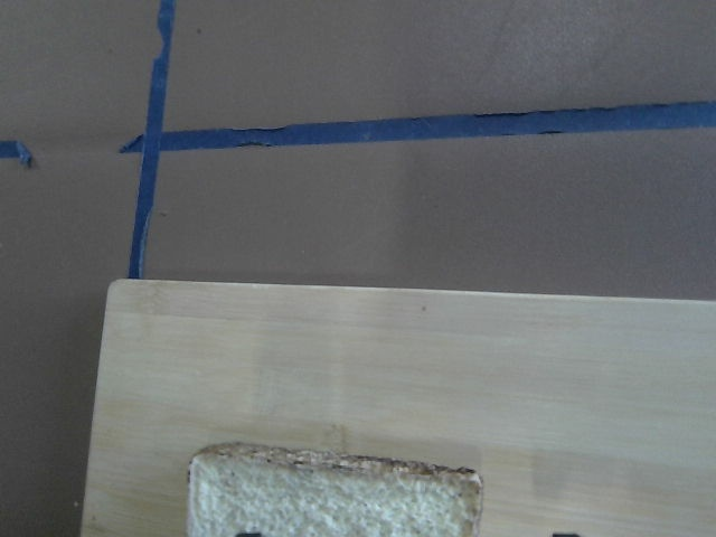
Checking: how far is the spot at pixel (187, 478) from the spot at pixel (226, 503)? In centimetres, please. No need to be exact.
2 cm
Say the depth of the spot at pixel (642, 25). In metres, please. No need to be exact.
0.21 m
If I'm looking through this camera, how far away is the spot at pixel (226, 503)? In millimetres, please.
197 mm
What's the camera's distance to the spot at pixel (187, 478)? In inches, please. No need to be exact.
8 in
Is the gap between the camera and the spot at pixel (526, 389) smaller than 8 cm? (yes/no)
no
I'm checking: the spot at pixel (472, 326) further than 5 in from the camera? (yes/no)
yes
